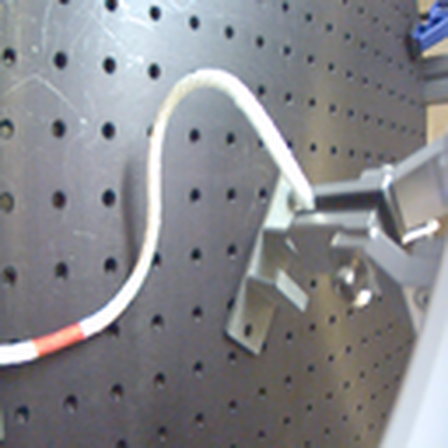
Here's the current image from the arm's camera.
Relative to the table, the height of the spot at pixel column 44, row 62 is 0 millimetres.
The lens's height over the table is 169 millimetres.
